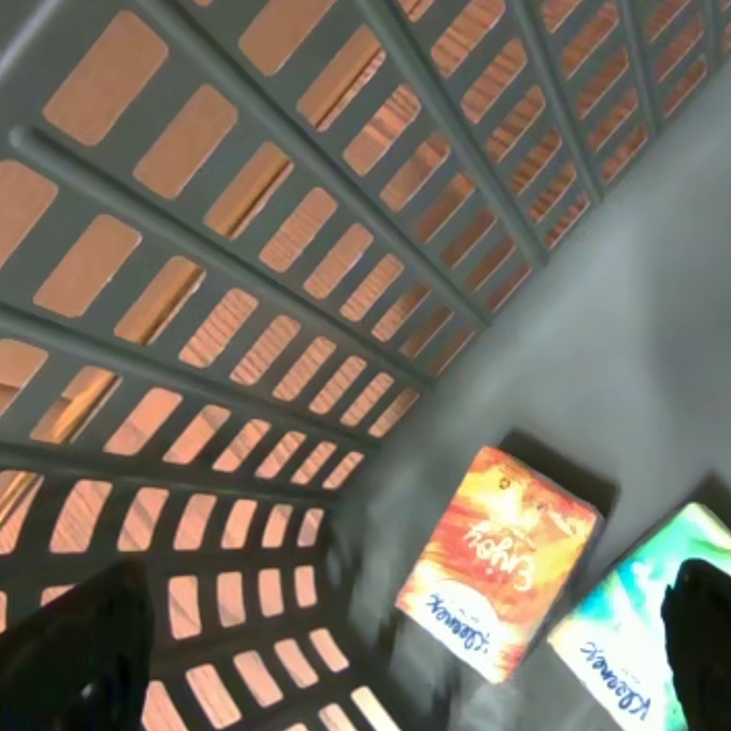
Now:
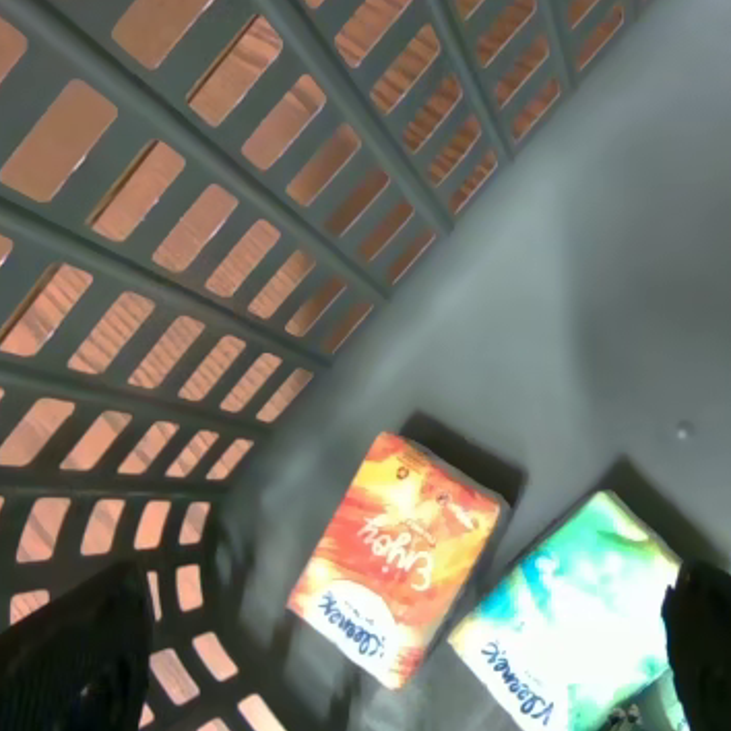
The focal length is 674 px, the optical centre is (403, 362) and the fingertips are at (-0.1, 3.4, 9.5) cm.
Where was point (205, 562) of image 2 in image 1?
[318, 564]
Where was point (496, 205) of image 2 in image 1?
[586, 241]
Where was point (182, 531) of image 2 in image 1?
[300, 534]
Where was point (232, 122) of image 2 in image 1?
[376, 170]
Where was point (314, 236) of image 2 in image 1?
[431, 268]
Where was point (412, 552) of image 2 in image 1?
[514, 555]
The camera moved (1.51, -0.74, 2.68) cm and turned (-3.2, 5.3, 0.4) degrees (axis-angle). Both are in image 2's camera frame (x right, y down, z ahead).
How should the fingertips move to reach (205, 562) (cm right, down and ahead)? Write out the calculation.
Same point in image 1: (318, 564)
Lens distortion: small
With the camera's turn undone = (318, 564) rotated by (3.2, -5.3, -0.4) degrees = (257, 527)
Disparity in x = 257 − 205 = 52 px
Pixels from centre = 257 − 403 = -146 px
Depth = (focal length × move right − pixels from centre × move ahead) ÷ disparity = (674 × 1.51 − (-146) × 2.68) ÷ 52 = (1017.74 − (-391.28)) ÷ 52 = 1409.02 ÷ 52 = 27.1 cm
Right of the camera = (x − centre x) × depth ÷ focal length = (205 − 403) × 27.1 ÷ 674 = -8.0 cm
Down from the camera = (y − centre y) × depth ÷ focal length = (562 − 362) × 27.1 ÷ 674 = 8.0 cm
Offset = (right, down, depth) − fingertips = (-8.0, 8.0, 27.1) − (-0.1, 3.4, 9.5) = (-7.9, 4.6, 17.6) cm
Between the fingers? no
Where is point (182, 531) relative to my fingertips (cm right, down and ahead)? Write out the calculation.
Same point in image 1: (300, 534)
Lens distortion: small
With the camera's turn undone = (300, 534) rotated by (3.2, -5.3, -0.4) degrees = (238, 498)
Disparity in x = 238 − 182 = 56 px
Pixels from centre = 238 − 403 = -165 px
Depth = (focal length × move right − pixels from centre × move ahead) ÷ disparity = (674 × 1.51 − (-165) × 2.68) ÷ 56 = (1017.74 − (-442.2)) ÷ 56 = 1459.94 ÷ 56 = 26.1 cm
Right of the camera = (x − centre x) × depth ÷ focal length = (182 − 403) × 26.1 ÷ 674 = -8.6 cm
Down from the camera = (y − centre y) × depth ÷ focal length = (531 − 362) × 26.1 ÷ 674 = 6.5 cm
Offset = (right, down, depth) − fingertips = (-8.6, 6.5, 26.1) − (-0.1, 3.4, 9.5) = (-8.5, 3.1, 16.6) cm
Between the fingers? no
